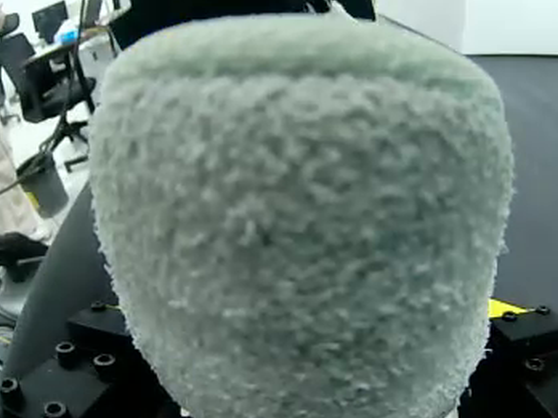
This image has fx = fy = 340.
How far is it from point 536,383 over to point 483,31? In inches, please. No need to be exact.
18
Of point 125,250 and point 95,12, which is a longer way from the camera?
point 95,12
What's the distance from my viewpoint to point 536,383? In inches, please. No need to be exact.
2
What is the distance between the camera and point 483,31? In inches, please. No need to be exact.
13
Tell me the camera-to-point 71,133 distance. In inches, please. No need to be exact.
78
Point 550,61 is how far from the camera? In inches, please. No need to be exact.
13
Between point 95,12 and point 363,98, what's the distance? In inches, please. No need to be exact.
93
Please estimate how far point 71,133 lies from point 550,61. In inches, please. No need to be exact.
97
